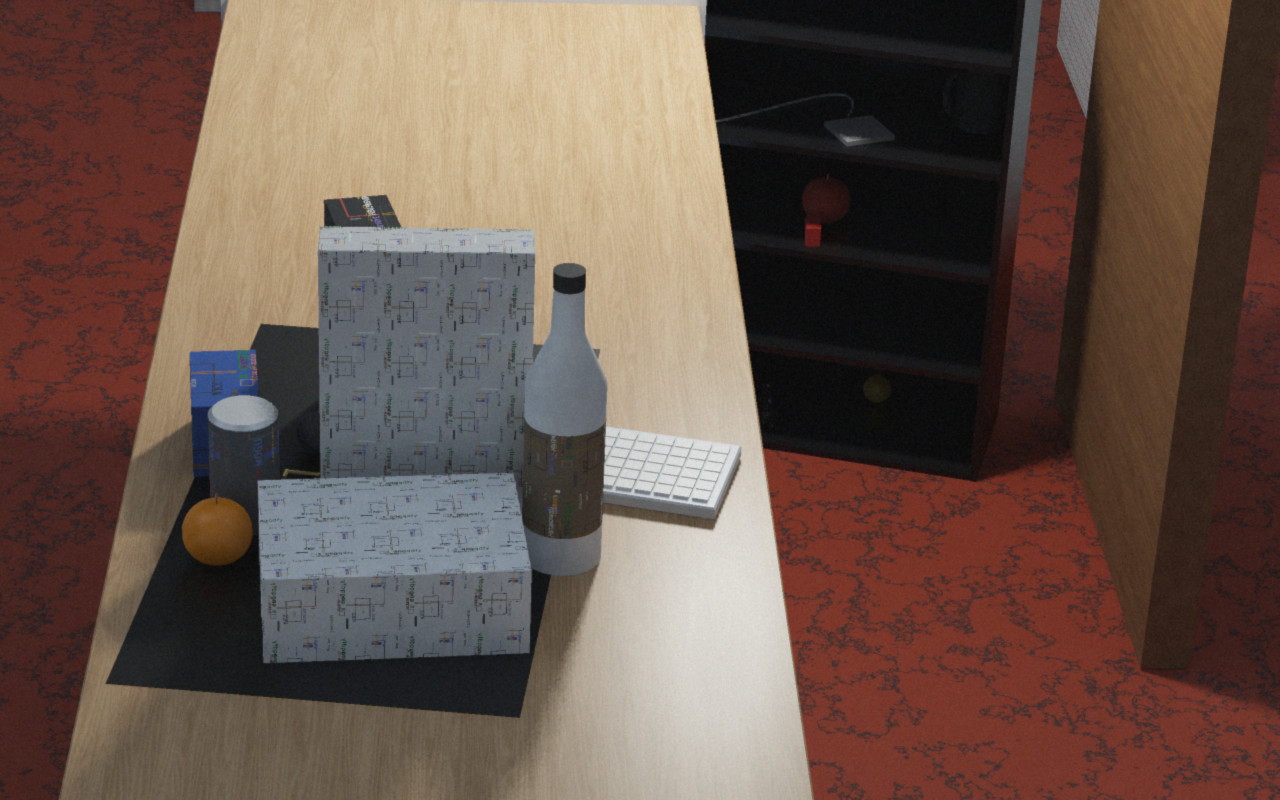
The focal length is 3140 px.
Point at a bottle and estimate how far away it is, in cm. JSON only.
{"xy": [565, 438], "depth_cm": 287.4}
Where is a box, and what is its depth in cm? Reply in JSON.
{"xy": [393, 567], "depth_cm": 277.9}
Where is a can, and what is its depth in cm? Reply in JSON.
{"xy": [243, 450], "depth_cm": 293.4}
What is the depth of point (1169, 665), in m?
4.231
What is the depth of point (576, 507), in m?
2.912
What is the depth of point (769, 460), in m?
4.699
